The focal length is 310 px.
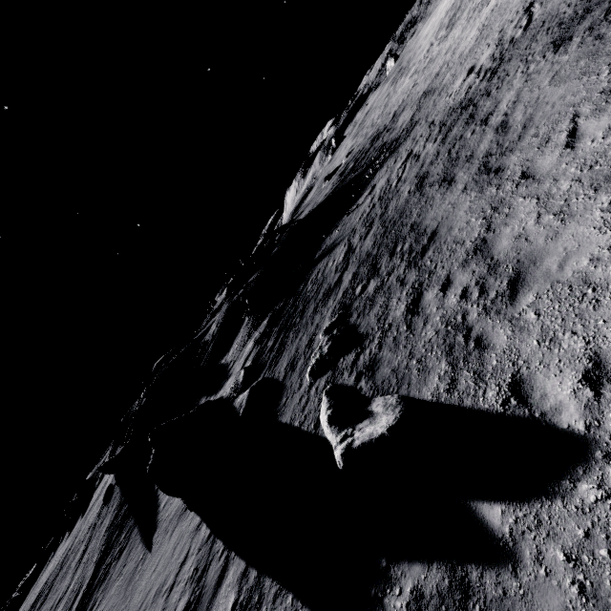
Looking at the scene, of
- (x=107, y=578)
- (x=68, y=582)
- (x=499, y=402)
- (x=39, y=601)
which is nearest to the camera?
(x=499, y=402)

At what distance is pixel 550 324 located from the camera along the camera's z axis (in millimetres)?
5055

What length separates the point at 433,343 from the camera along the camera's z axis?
7.13m

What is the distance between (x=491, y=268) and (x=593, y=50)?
6999 millimetres

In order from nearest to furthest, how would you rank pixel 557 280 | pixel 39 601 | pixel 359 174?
pixel 557 280, pixel 359 174, pixel 39 601

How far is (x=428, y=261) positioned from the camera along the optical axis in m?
9.34

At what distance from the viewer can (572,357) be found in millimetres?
4496

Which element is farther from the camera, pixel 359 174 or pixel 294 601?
pixel 359 174

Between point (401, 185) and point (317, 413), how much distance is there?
12017 millimetres

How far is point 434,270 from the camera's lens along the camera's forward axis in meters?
8.76

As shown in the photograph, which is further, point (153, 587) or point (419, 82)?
point (419, 82)

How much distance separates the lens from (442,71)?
79.4 feet

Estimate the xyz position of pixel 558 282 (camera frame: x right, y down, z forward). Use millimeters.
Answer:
(4421, -408, 5328)

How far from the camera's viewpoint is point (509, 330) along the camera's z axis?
18.5ft

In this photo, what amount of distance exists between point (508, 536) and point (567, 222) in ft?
18.0

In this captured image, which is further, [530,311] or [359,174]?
[359,174]

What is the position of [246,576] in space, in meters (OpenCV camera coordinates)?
(-1.52, 7.03, 7.93)

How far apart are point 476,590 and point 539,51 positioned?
15751mm

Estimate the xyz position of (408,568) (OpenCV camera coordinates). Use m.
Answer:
(1.60, 4.09, 4.75)

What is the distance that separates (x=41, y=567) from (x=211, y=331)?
95.6 meters

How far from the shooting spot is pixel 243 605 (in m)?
7.39

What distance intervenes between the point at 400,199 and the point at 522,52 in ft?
22.6

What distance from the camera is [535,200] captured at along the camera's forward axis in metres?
6.91
